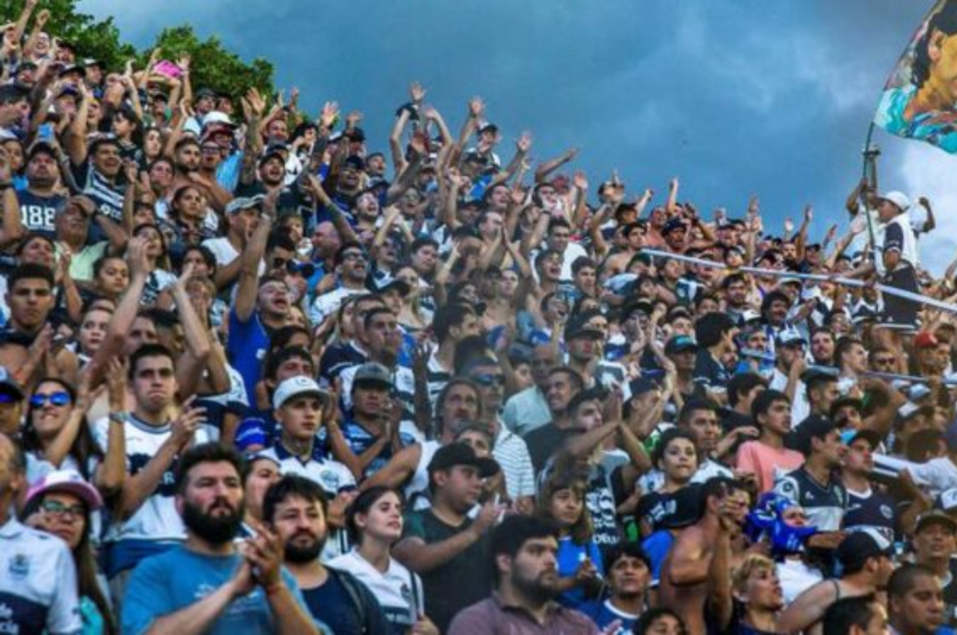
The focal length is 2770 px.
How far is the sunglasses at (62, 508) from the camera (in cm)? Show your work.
Edges: (39, 505), (85, 512)
Actual size ~ 18.6 cm
Apparent size = sqrt((85 - 39)**2 + (512 - 505)**2) = 47 px
Distance = focal length * actual size / apparent size = 2770 * 18.6 / 47 = 1096.2 cm
